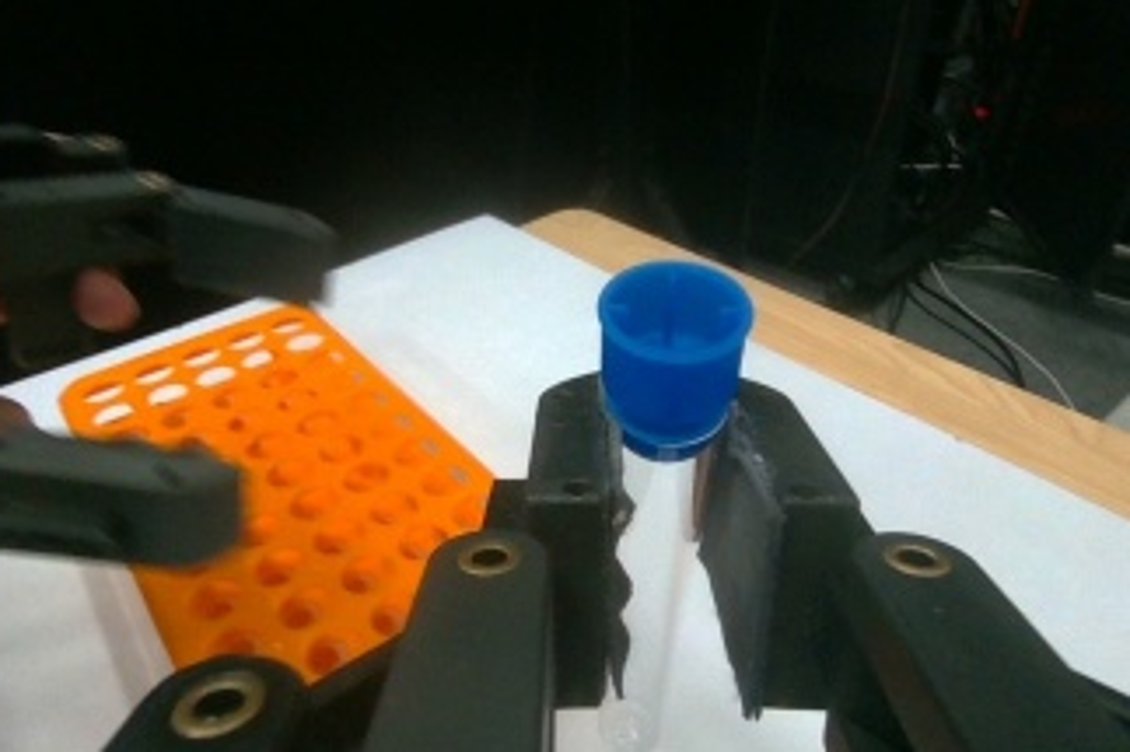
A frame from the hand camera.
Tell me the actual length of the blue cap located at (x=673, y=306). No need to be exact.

roughly 0.02 metres

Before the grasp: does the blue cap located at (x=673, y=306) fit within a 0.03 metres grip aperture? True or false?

true

